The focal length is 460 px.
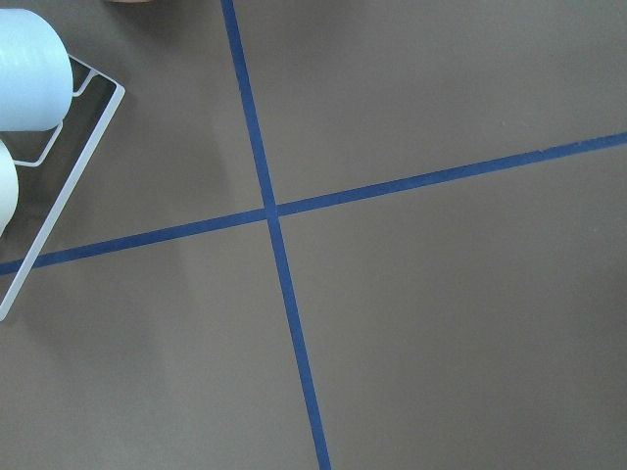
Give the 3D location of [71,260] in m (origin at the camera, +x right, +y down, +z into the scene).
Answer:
(-0.205, 0.020, 0.385)

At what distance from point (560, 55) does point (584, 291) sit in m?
0.201

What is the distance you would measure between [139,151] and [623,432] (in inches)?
18.98

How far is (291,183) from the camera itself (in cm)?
38.4

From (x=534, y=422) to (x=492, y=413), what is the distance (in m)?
0.038

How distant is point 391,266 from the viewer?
388mm

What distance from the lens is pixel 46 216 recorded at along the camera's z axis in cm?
38.0

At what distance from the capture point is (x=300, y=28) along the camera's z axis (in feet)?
1.242

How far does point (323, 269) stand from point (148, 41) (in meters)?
0.240

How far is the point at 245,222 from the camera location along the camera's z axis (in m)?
0.385

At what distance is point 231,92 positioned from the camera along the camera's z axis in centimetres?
38.0

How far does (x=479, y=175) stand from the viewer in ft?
1.264

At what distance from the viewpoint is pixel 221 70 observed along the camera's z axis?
0.379 meters

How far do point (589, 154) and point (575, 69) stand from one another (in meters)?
0.073

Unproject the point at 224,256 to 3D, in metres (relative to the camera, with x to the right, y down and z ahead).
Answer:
(-0.075, 0.016, 0.386)

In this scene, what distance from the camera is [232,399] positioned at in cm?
39.1

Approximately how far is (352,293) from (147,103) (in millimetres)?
234

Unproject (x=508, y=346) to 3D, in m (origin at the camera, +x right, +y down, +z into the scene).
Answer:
(0.167, 0.093, 0.391)
